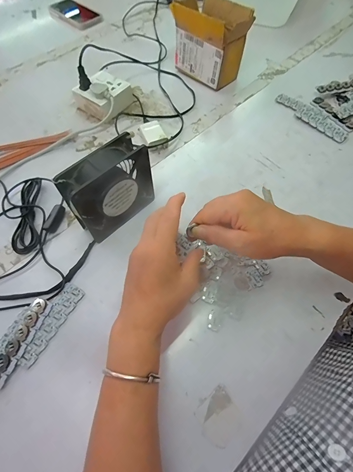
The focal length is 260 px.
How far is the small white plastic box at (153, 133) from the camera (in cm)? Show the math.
Edge pixels: (146, 122), (158, 144)
Actual size ≈ 4.7 cm
Size in pixels = sqrt((158 - 146)^2 + (144 - 122)^2) = 25 px
Distance = focal length * actual size / size in pixels = 260 * 4.7 / 25 = 48.9 cm
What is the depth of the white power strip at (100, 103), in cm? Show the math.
Edge pixels: (82, 110), (126, 81)
Actual size ≈ 11.0 cm
Size in pixels = sqrt((126 - 82)^2 + (110 - 81)^2) = 53 px
Distance = focal length * actual size / size in pixels = 260 * 11.0 / 53 = 54.0 cm
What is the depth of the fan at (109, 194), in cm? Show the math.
Edge pixels: (66, 203), (148, 150)
Actual size ≈ 13.9 cm
Size in pixels = sqrt((148 - 66)^2 + (203 - 150)^2) = 98 px
Distance = focal length * actual size / size in pixels = 260 * 13.9 / 98 = 36.9 cm
